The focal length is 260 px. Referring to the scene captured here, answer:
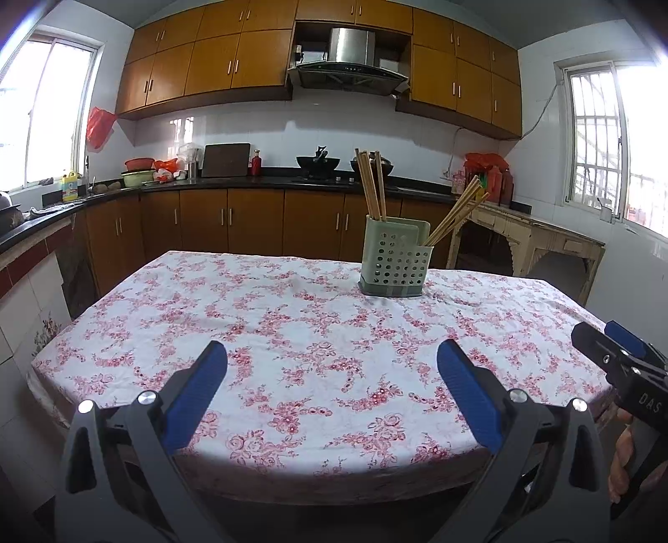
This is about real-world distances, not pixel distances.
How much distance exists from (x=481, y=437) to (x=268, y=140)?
2246mm

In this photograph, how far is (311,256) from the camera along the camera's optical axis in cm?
170.4

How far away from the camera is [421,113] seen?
1790 mm

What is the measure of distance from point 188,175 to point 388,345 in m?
2.24

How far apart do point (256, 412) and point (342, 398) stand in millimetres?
91

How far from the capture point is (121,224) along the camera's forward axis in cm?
128.2

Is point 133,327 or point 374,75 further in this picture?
point 374,75

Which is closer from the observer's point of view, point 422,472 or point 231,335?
point 422,472

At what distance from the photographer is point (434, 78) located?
1416mm

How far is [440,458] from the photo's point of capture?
0.18 meters

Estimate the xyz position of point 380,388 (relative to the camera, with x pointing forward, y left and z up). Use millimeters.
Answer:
(267, -54, -131)

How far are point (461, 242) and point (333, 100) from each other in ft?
5.03

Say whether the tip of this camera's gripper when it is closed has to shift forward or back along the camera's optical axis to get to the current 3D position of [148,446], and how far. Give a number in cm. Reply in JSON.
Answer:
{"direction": "back", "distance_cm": 8.7}

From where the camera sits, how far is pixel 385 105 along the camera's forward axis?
182.4 centimetres

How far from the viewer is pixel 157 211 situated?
1504 mm

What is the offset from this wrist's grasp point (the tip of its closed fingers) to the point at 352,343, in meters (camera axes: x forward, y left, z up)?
(0.213, -0.026, -0.063)

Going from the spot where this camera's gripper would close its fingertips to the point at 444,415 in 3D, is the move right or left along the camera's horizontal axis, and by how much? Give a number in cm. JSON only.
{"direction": "right", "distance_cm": 12.0}

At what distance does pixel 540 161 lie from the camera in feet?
4.64

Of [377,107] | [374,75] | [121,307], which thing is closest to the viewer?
[121,307]

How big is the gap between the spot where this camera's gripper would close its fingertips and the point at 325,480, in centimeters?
15.0

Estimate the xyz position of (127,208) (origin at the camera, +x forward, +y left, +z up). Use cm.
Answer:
(133.6, 144.6, 45.4)

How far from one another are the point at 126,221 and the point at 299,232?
4.155 ft

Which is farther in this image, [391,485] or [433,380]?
[433,380]

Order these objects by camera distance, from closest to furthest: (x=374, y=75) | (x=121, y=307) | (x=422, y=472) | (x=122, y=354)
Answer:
(x=422, y=472) < (x=122, y=354) < (x=121, y=307) < (x=374, y=75)

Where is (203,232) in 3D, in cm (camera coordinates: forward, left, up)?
(158.9, 89.4, 28.0)

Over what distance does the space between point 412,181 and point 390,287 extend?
1.88 metres

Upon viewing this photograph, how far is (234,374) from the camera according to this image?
0.26 m
